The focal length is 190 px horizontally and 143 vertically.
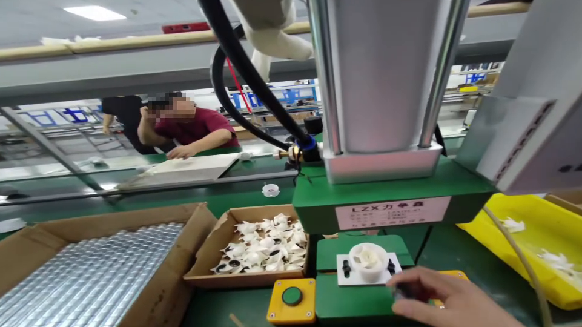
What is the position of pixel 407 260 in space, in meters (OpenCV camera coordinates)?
(0.196, 0.219, 0.276)

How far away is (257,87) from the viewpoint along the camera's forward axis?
3.95 inches

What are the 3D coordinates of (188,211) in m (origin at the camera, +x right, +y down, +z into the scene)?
(-0.250, 0.163, 0.516)

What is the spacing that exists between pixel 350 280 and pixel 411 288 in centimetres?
10.9

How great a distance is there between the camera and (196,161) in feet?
3.503

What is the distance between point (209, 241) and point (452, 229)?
0.533 meters

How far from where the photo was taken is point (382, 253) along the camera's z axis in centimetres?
24.9

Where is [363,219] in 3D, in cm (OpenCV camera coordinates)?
(4.6, 4.8, 11.4)

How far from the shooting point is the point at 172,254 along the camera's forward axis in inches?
13.47

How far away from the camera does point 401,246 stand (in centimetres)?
30.2

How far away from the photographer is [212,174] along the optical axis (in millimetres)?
912

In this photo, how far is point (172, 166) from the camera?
1.038 m

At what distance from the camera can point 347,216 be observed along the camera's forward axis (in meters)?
0.114

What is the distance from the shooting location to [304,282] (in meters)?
0.286
